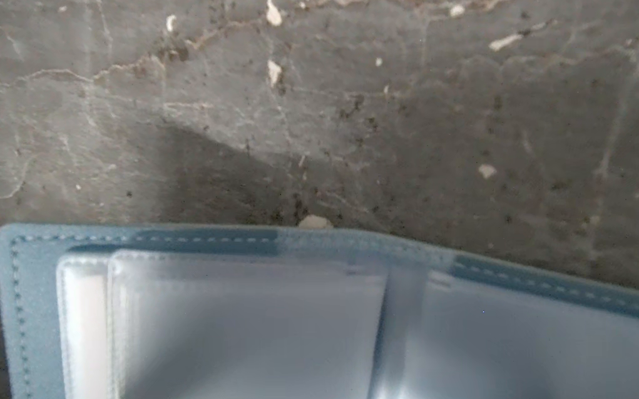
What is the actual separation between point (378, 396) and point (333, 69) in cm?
7.6

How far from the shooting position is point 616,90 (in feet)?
0.270

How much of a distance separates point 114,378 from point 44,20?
0.093m

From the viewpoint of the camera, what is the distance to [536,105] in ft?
0.287

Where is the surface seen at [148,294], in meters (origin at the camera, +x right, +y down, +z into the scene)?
(-0.037, 0.020, 0.095)

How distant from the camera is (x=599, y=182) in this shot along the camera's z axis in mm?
87

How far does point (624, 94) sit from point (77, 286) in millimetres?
121

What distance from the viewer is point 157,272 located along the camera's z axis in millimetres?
95

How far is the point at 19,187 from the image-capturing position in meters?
0.138

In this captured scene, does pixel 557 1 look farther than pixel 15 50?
No

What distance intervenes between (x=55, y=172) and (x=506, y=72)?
0.129 metres

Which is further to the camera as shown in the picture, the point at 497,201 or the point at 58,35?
the point at 58,35

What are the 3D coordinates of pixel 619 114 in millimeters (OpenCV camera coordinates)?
(62, -16, 83)

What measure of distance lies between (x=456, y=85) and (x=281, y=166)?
0.046 meters

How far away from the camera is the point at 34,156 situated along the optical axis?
13.3 cm

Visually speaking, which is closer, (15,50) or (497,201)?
(497,201)

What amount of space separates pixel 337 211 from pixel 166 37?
0.061m

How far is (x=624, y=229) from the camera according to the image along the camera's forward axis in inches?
3.45

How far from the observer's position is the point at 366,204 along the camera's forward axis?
104 millimetres

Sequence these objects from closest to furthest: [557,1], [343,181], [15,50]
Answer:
[557,1]
[343,181]
[15,50]

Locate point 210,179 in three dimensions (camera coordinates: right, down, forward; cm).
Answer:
(-2.9, -0.5, 11.6)

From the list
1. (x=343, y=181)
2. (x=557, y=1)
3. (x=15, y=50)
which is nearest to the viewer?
(x=557, y=1)

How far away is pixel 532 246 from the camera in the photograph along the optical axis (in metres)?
0.094
